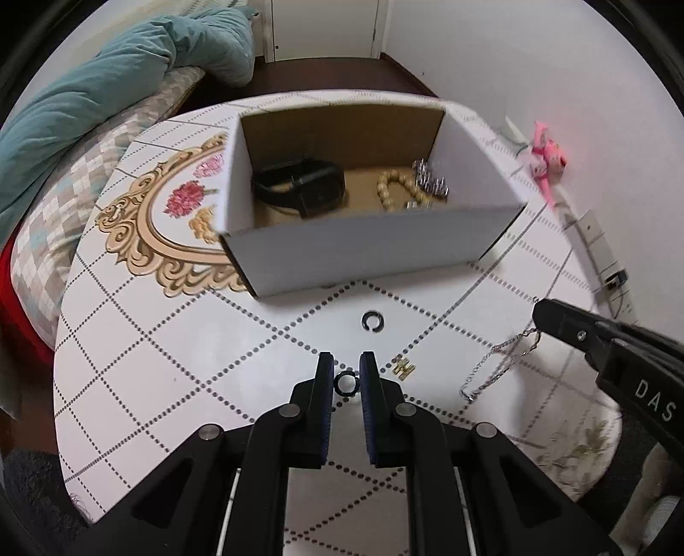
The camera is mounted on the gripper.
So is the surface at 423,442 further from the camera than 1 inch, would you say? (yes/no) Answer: Yes
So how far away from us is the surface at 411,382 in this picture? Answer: 6.0 inches
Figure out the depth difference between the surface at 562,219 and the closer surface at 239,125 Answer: 16.9 inches
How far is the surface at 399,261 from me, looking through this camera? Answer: 6.5 inches
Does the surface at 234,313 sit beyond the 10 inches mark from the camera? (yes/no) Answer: No
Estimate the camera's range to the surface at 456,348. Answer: 6.4 inches
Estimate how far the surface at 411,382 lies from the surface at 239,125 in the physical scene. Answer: 8.3 inches
